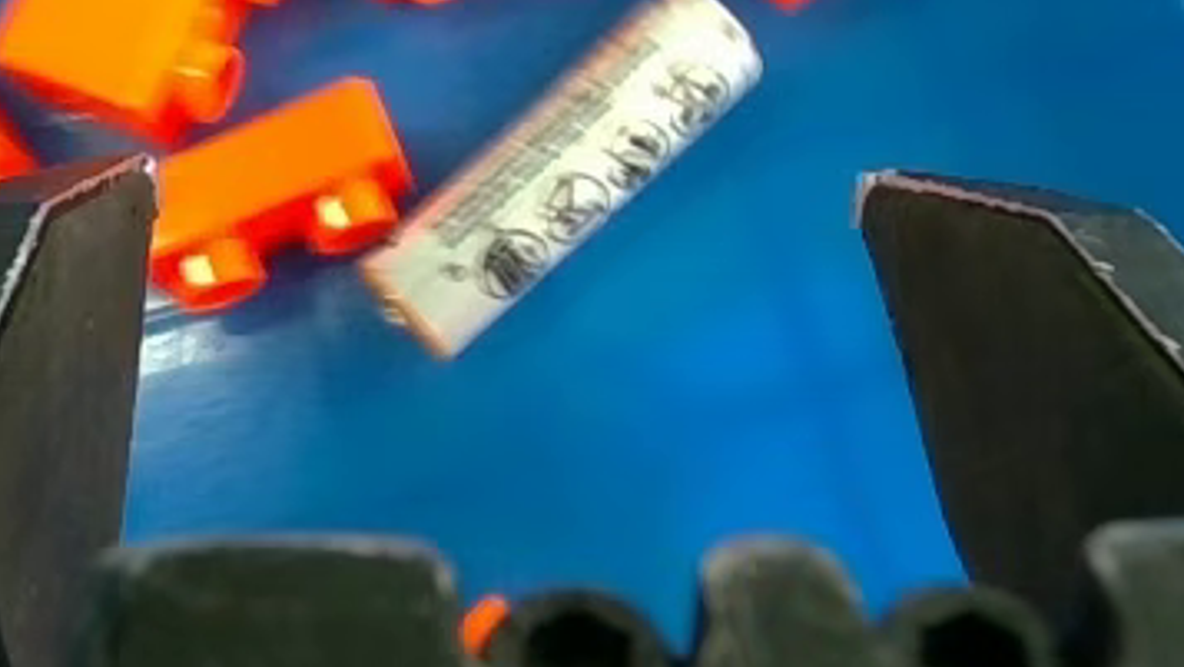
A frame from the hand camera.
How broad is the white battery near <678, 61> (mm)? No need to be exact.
14 millimeters

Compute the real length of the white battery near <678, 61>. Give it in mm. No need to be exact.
51 millimeters

